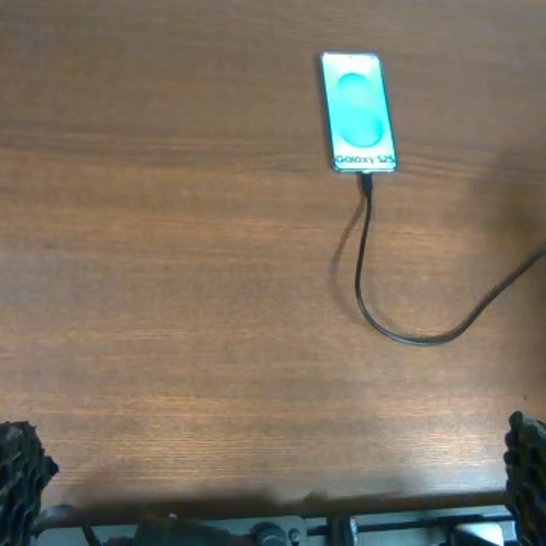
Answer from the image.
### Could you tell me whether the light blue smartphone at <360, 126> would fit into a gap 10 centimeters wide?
yes

